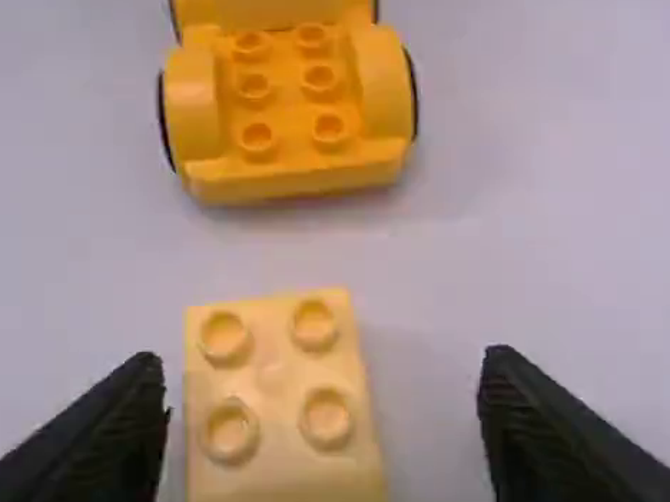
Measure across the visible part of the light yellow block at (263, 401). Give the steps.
Physical size ≈ 3.1 cm
Edges: (185, 403), (369, 400)
Apparent size = √((369 − 185)² + (403 − 400)²) = 184 px
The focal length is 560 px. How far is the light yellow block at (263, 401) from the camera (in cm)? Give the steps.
Depth = focal length × physical size ÷ apparent size = 560 × 3.1 ÷ 184 = 9.4 cm
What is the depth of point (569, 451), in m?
0.062
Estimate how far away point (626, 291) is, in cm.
12.8
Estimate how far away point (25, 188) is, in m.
0.149
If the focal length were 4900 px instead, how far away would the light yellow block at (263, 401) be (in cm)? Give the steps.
Depth = focal length × physical size ÷ apparent size = 4900 × 3.1 ÷ 184 = 82.6 cm
